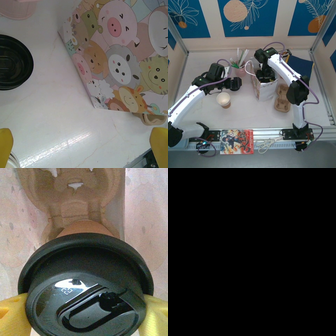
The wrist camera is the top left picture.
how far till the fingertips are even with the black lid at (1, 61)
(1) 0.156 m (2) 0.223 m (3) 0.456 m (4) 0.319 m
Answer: 1
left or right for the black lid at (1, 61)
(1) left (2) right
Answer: 1
